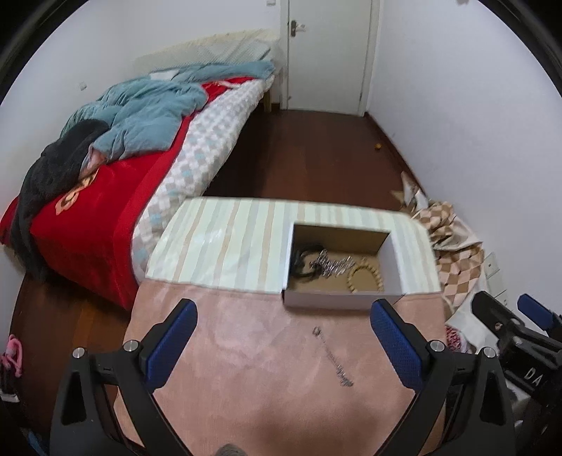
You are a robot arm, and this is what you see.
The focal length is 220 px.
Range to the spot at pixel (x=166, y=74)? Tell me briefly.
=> 142.6 centimeters from the camera.
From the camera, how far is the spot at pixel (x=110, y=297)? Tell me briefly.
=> Approximately 48.7 centimeters.
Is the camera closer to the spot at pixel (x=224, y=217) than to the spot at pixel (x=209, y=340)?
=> No
